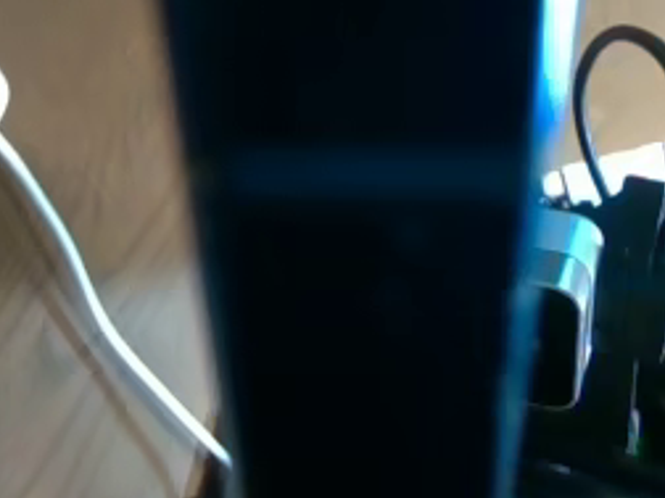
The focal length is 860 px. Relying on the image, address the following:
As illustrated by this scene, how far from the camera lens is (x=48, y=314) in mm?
558

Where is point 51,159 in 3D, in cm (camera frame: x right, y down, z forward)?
(-19.2, -6.3, 59.8)

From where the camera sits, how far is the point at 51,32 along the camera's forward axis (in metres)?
0.63

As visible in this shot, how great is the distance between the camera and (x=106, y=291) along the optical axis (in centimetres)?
62.2

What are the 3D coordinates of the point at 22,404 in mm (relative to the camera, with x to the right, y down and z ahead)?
(-179, 89, 518)

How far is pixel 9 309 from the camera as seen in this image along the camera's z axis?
52.6 cm

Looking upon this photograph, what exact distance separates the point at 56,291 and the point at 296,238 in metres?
0.55

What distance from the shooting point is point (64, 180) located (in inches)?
23.82

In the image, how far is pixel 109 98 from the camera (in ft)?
2.25

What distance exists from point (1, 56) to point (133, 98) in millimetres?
159

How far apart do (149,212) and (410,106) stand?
670mm

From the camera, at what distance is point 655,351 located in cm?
25.8

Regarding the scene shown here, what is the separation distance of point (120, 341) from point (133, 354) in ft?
0.11

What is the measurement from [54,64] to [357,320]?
0.62 m

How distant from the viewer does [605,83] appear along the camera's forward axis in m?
0.87

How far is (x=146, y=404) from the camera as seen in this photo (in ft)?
2.09

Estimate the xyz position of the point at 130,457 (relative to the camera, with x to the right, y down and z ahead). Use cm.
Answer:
(-13.6, 14.0, 60.6)
